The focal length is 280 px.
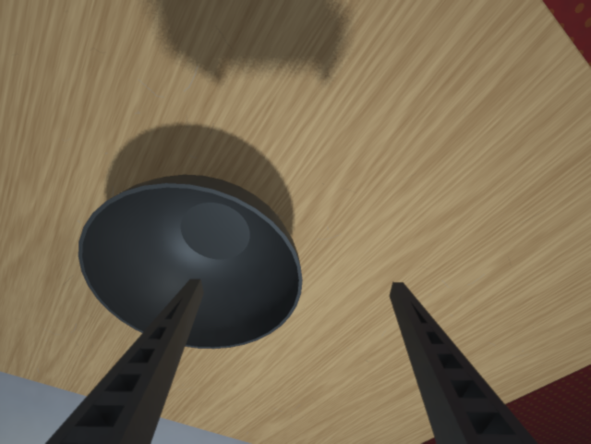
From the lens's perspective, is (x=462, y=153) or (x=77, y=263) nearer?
(x=462, y=153)

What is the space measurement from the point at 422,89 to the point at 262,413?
561 mm

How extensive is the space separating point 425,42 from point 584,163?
200mm

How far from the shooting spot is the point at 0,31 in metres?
0.21

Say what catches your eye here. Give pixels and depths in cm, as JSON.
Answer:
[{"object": "bowl", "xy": [193, 243], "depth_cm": 30.8}]

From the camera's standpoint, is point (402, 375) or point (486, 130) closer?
point (486, 130)

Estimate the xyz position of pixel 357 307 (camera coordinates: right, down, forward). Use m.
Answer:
(0.082, 0.112, 0.369)

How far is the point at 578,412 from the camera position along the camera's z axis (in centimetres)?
184.2

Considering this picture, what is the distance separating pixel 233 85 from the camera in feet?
0.75

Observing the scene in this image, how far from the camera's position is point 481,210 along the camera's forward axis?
29.3 cm

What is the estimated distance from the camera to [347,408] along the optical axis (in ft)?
1.67

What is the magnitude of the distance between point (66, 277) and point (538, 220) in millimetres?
539

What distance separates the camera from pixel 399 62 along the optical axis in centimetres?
22.2

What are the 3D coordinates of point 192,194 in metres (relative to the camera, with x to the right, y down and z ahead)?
(-0.099, -0.026, 0.272)

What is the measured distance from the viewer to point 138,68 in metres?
0.22

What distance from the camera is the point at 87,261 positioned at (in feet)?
0.75

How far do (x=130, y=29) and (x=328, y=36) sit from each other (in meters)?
0.15

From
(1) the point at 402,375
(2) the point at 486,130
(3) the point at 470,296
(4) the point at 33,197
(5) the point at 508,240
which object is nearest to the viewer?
(2) the point at 486,130
